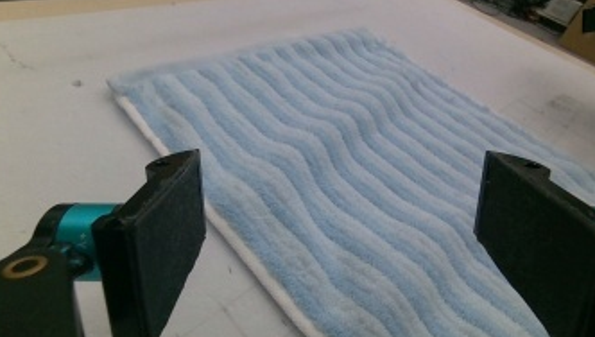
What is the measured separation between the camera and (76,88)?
23.6 centimetres

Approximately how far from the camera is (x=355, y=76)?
0.326 metres

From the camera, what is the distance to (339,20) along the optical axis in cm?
40.9

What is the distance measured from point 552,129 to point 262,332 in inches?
12.36

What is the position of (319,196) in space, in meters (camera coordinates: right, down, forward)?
(0.012, 0.015, 0.214)

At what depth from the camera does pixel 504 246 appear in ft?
0.298

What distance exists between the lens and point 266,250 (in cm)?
18.1

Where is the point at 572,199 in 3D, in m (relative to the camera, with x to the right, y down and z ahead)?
(0.053, 0.006, 0.074)

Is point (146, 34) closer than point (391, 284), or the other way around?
point (391, 284)

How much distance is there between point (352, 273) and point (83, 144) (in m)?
0.152

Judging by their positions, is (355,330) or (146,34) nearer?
(355,330)

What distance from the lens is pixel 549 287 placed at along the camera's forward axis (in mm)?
76

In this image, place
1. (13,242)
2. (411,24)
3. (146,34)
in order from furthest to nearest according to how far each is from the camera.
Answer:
(411,24) → (146,34) → (13,242)

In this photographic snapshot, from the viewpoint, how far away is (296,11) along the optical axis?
1.322 ft

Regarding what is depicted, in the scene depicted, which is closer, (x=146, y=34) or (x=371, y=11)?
(x=146, y=34)

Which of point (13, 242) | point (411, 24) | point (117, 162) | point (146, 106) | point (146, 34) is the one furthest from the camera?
point (411, 24)

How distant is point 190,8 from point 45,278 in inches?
13.42

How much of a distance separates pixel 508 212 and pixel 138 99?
21.8 centimetres

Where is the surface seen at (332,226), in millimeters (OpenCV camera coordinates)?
(18, 30, 200)

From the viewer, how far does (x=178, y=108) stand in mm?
243

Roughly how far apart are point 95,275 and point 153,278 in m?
0.011

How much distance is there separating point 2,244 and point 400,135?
23.1 cm

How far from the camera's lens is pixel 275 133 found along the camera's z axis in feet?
0.807
